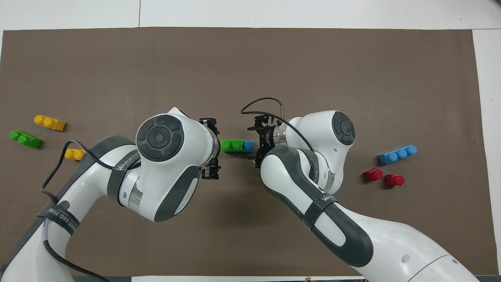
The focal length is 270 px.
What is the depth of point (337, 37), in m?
0.89
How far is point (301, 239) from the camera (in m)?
0.82
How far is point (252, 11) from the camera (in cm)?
91.1
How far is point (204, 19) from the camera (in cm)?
90.8
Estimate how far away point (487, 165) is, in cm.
84.6
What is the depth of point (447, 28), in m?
0.90
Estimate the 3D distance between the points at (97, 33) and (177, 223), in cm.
68.5
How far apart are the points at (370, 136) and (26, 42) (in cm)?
119.4
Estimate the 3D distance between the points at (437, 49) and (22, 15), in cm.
140.7
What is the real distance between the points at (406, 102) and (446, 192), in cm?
30.8
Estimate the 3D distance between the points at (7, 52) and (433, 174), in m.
1.45
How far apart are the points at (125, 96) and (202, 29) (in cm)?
33.5
